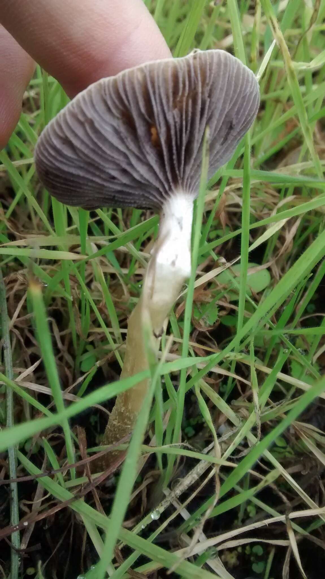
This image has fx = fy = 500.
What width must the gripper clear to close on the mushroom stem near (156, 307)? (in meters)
about 0.006 meters
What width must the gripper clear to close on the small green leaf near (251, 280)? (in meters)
about 0.008 meters
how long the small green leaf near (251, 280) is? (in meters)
about 0.013 meters
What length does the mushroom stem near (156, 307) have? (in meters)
about 0.054 meters
